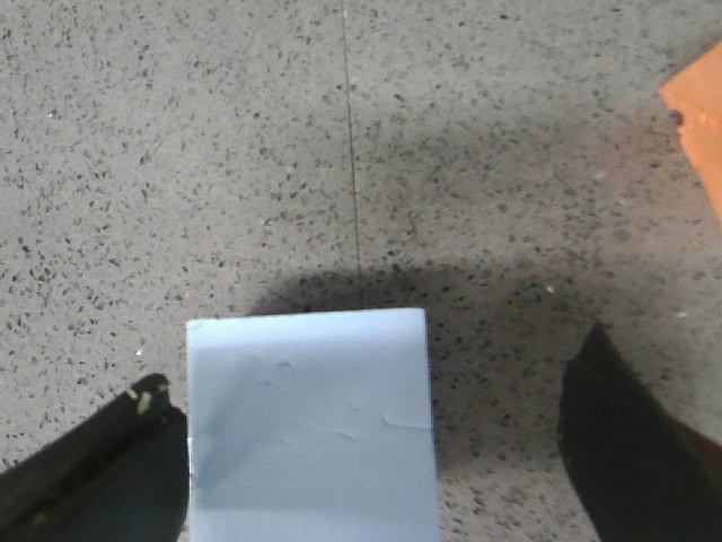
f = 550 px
Question: What's the range from the camera to the surface at column 669, row 29? I need it in centimeters.
Answer: 20.8 centimeters or so.

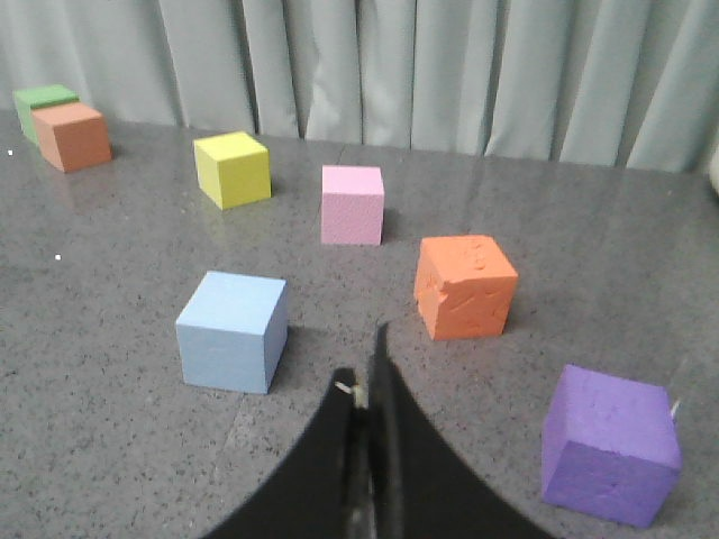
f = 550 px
Question: What's the range from the camera to the surface at column 17, row 126? I need it in centimeters.
Answer: 77.1 centimeters or so.

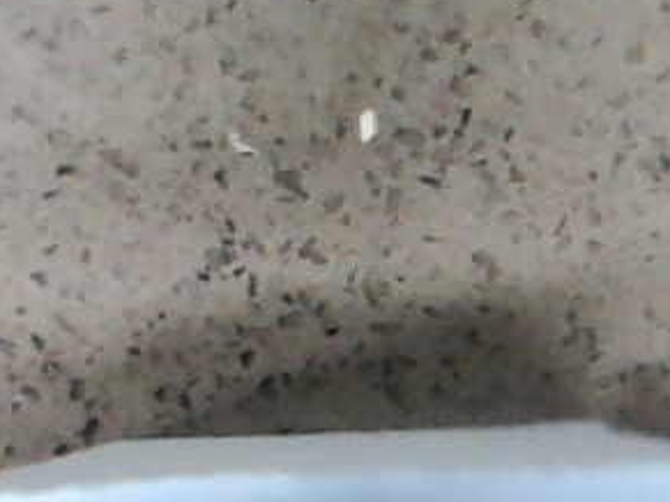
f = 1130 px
Question: What's the range from the camera to the surface at column 19, row 429? I need it in centimeters.
Answer: 13.8 centimeters or so.

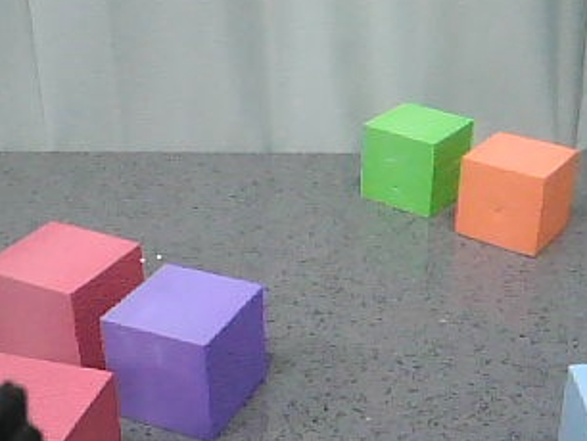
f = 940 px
Question: What's the range from the camera to the surface at column 551, row 175? I need it in centimeters.
Answer: 61.7 centimeters or so.

